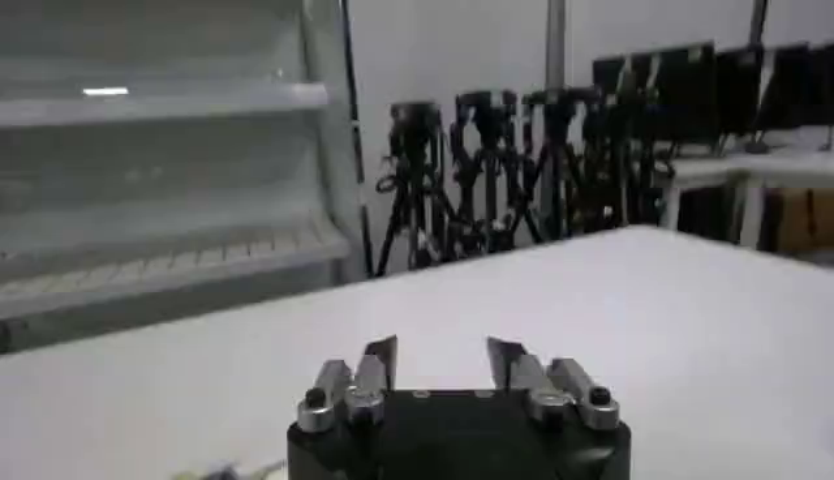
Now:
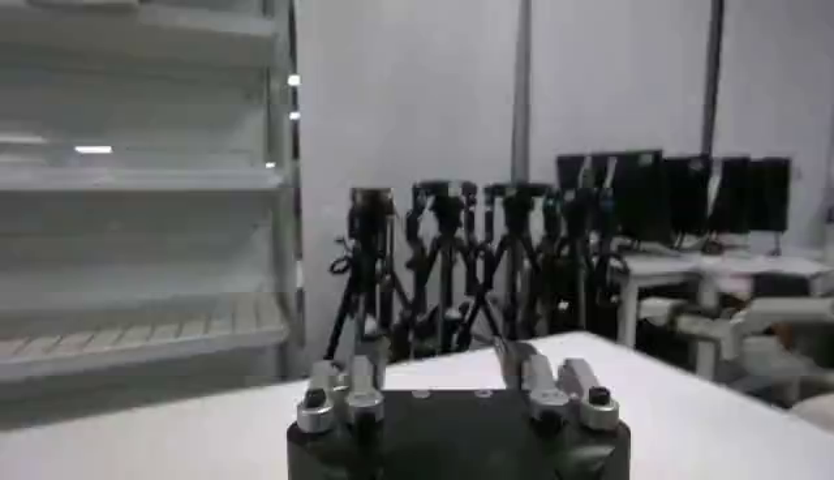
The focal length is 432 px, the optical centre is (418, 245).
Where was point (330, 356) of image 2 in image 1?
[380, 272]
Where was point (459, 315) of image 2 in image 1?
[503, 226]
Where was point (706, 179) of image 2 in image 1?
[758, 73]
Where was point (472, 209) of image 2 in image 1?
[512, 119]
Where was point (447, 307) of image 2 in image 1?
[493, 219]
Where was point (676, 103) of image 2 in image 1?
out of view
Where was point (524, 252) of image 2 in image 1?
[566, 160]
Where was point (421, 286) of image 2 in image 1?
[468, 199]
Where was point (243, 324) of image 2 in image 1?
[305, 241]
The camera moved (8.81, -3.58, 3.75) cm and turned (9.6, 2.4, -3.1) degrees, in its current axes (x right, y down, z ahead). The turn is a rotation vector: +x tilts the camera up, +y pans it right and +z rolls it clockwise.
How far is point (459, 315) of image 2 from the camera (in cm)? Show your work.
In image 1: (503, 226)
Lens distortion: small
Without the rotation = (503, 226) rotated by (-9.6, -2.4, 3.1) degrees = (484, 303)
Shift in x = 484 - 459 = 25 px
Pixels from centre = 484 - 418 = 66 px
Depth = (focal length × move right - pixels from centre × move ahead) / shift = (432 × 8.81 - 66 × 3.75) / 25 = (3805.92 - 247.5) / 25 = 3558.42 / 25 = 142.3 cm
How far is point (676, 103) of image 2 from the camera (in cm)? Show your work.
In image 1: out of view, so can't triangulate
Estimated depth ≈ 226.6 cm
